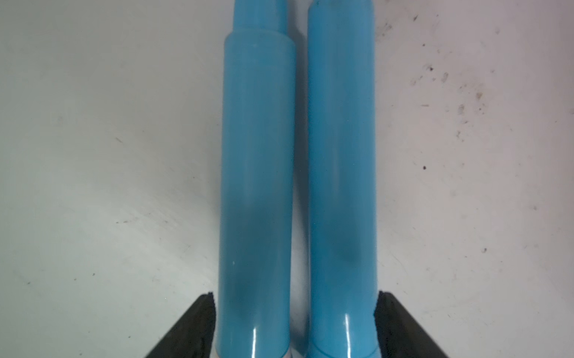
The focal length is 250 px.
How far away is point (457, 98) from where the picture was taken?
0.144m

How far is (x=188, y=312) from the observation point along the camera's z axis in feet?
0.282

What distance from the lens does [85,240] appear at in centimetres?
12.4

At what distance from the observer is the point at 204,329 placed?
8.9cm

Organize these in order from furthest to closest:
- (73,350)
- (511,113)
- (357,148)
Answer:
(511,113) → (73,350) → (357,148)

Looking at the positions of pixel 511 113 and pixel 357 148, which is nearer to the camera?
pixel 357 148

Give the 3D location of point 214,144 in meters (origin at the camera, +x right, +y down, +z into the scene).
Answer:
(-0.036, -0.017, 0.126)

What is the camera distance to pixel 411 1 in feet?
0.429

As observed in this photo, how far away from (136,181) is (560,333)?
310 millimetres

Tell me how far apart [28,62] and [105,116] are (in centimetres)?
3.4

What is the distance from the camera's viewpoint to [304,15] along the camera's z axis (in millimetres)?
123

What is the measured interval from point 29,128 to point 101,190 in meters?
0.037

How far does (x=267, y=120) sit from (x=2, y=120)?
0.114m

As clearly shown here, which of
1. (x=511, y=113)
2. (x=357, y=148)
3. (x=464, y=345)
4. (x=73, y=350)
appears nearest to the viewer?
(x=357, y=148)

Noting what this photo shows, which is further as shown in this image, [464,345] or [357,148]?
[464,345]

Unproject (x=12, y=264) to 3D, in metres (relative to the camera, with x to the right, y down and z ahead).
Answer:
(-0.124, 0.036, 0.121)

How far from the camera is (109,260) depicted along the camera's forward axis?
0.127m

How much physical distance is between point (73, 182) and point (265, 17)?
0.362 ft

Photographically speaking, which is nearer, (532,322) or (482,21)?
(482,21)

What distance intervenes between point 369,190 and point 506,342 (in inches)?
6.91

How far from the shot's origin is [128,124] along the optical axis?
118 mm

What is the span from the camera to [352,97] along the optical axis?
106 mm

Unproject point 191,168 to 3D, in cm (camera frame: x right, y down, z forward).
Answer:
(-4.7, -0.5, 12.6)
